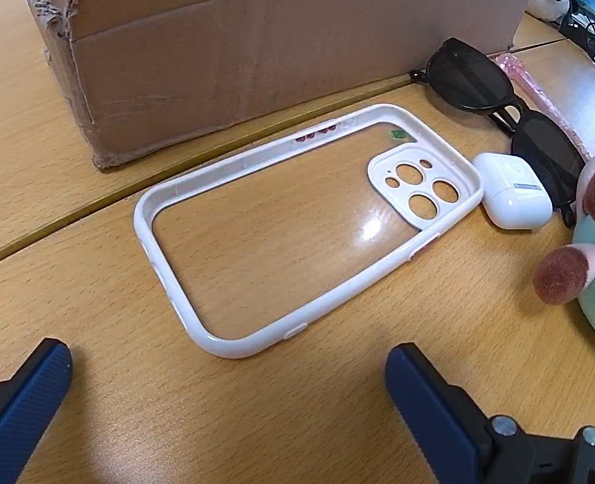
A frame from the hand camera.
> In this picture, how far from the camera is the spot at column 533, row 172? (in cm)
Somewhere near 16.0 centimeters.
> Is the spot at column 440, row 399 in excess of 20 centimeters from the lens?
no
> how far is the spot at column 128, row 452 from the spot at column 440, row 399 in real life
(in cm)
8.1 centimeters or so.
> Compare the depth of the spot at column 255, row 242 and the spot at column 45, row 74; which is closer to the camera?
It's the spot at column 255, row 242.
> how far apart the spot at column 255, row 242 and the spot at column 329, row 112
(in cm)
Looks like 8.6 centimeters.
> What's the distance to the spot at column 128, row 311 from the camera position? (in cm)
Roughly 10.4 centimeters from the viewpoint.
